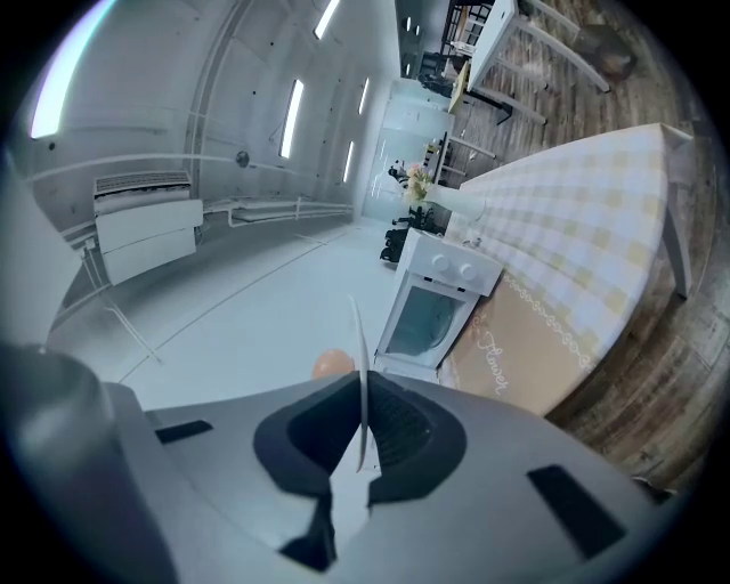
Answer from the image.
### What distance separates the spot at pixel 309,169 from the camera?
A) 1.0 m B) 0.5 m C) 1.9 m D) 3.8 m
D

### What's the depth of the mat at 517,341 in this frame?
A) 2.2 m B) 1.1 m C) 0.3 m D) 0.6 m
C

### please estimate depth for the spot at pixel 355,259
A) 1.5 m B) 4.1 m C) 2.4 m D) 0.9 m
C

### Okay, the spot at pixel 301,251 versus the spot at pixel 293,354: which one's closer to the camera?
A) the spot at pixel 293,354 B) the spot at pixel 301,251
A

### Which is further into the scene, the spot at pixel 310,230 or the spot at pixel 234,273?
A) the spot at pixel 310,230 B) the spot at pixel 234,273
A

### How much distance separates the camera from the spot at pixel 426,159?
A) 16.8 m B) 4.0 m C) 10.4 m D) 6.5 m
B

